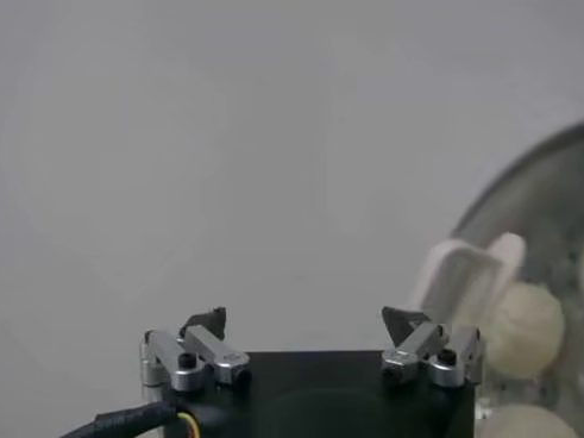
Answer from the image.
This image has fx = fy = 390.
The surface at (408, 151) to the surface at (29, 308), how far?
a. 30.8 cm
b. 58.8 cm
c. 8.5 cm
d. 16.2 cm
b
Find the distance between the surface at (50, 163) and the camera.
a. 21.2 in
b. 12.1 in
a
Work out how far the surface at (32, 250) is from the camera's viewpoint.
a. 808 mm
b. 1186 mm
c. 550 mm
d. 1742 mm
c
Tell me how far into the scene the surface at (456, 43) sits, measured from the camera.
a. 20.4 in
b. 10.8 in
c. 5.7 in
a
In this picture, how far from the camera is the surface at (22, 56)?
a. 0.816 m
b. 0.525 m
b
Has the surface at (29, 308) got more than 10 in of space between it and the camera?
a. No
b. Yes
b
